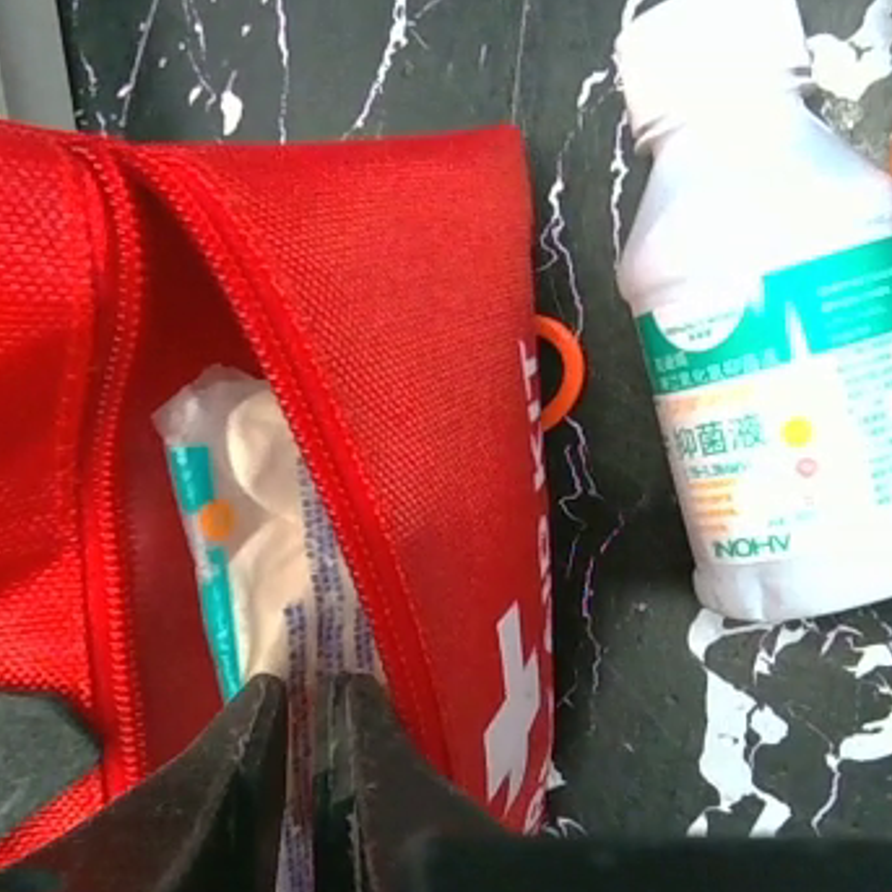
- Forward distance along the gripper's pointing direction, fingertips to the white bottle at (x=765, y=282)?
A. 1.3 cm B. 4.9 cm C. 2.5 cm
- B
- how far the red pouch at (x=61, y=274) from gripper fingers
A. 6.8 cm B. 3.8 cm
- A
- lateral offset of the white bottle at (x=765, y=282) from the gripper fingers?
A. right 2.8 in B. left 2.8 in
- A
